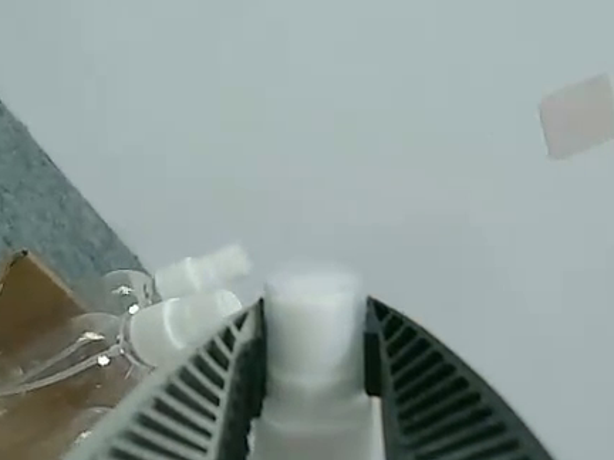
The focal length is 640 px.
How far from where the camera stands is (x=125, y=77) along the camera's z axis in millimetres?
490

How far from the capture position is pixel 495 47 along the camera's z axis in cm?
47.2

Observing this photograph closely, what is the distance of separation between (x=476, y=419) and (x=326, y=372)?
0.038m

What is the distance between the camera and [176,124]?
0.503 metres

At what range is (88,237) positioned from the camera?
477 millimetres

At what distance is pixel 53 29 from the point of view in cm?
47.6

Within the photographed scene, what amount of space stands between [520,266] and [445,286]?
0.219ft

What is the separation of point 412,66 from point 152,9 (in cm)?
19.0

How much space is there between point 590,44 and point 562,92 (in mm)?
40

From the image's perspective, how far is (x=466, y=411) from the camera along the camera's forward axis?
9.4cm

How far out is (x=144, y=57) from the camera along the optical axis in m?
0.484

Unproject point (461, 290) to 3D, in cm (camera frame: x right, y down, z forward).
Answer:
(13.4, 5.3, 54.9)

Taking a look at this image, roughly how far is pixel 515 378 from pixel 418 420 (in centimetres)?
53.2

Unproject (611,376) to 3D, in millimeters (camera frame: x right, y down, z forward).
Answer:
(291, 140, 591)

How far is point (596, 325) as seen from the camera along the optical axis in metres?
0.568

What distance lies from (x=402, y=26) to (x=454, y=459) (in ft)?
1.384

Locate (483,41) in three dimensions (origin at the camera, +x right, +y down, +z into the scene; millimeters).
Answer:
(130, -139, 470)

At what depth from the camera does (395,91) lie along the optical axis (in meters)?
0.484
